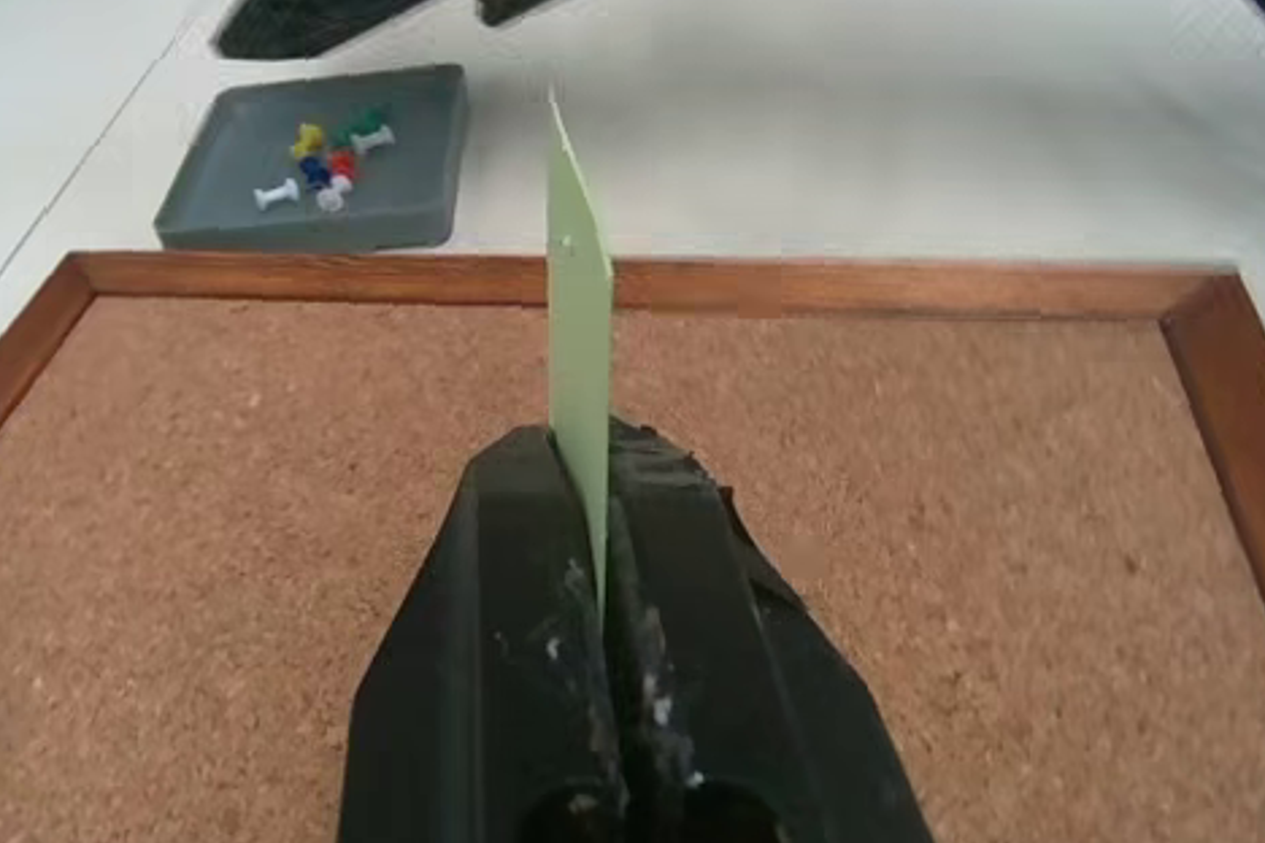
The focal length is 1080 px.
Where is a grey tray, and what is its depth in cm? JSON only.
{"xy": [241, 152], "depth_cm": 35.6}
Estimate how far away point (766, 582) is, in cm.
7.1
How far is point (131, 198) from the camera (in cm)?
35.9
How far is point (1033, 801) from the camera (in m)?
0.157
